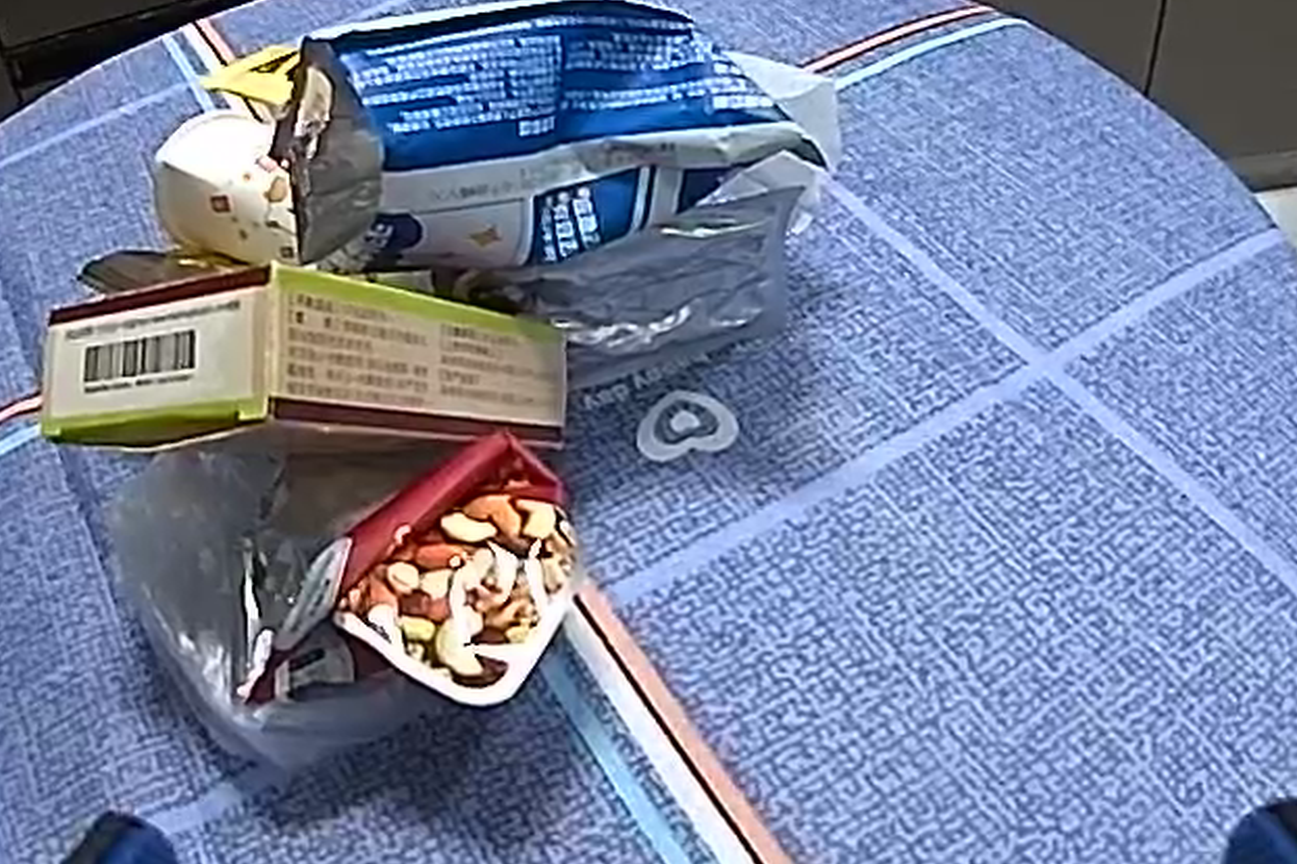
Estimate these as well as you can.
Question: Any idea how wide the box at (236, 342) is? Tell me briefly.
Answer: About 0.031 m across.

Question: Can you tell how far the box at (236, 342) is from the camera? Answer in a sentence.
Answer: The box at (236, 342) sits about 0.236 m away.

